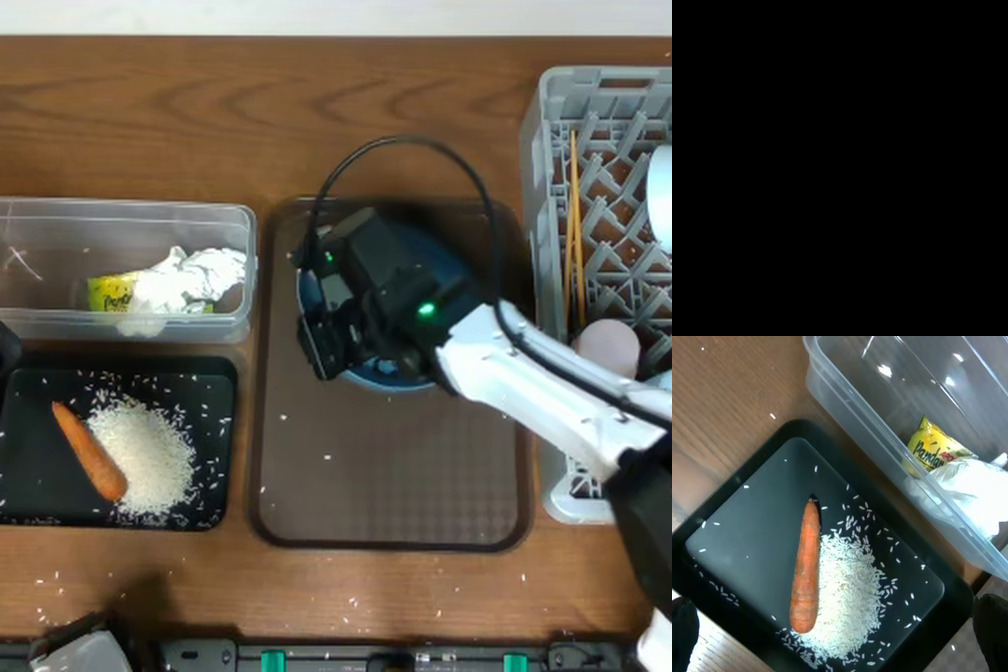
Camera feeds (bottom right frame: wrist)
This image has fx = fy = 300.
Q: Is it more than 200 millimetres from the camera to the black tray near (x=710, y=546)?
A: Yes.
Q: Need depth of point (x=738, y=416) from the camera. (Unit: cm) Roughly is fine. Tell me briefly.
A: From the lens, point (x=738, y=416) is about 29 centimetres away.
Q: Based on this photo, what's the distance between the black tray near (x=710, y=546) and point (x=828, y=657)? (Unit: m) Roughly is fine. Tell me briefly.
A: As the crow flies, the black tray near (x=710, y=546) to point (x=828, y=657) is 0.17 metres.
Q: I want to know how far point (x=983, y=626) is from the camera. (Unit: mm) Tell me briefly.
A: The range from the camera to point (x=983, y=626) is 84 millimetres.
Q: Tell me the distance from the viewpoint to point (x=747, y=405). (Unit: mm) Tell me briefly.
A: Relative to the camera, point (x=747, y=405) sits at a depth of 292 millimetres.
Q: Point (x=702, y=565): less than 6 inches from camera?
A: No.
